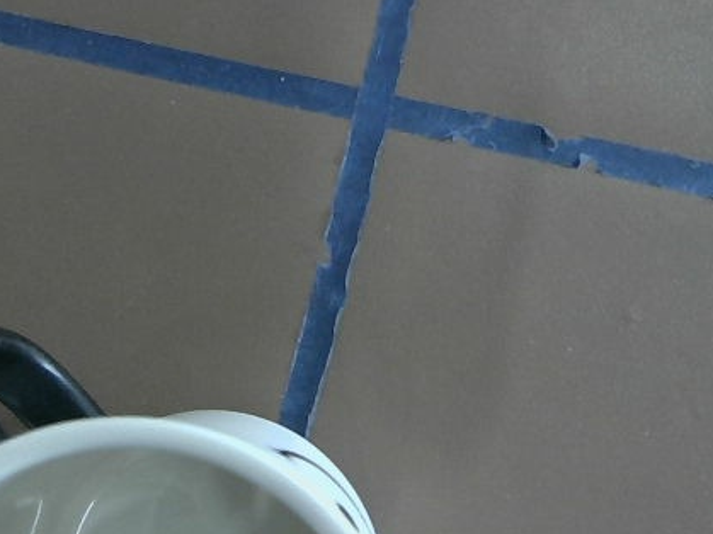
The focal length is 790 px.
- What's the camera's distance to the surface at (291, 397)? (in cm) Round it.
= 22
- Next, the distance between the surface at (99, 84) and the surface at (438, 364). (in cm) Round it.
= 13
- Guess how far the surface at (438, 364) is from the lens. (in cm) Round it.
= 22
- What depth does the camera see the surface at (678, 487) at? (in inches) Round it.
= 8
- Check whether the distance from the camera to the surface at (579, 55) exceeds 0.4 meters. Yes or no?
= No
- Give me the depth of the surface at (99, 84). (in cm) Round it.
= 23
